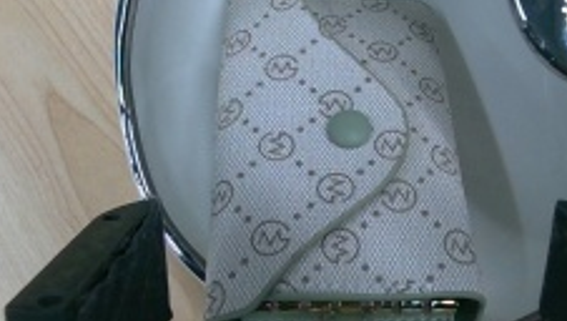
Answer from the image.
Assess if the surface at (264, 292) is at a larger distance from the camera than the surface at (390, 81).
No

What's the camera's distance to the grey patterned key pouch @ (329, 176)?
12.3 cm

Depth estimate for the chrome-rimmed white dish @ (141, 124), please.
14.0 cm

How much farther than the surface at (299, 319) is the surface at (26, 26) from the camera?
8.0 cm

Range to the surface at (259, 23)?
15.2 cm

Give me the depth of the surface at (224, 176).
12.9 cm

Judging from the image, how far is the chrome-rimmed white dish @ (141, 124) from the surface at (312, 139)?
4.4 cm

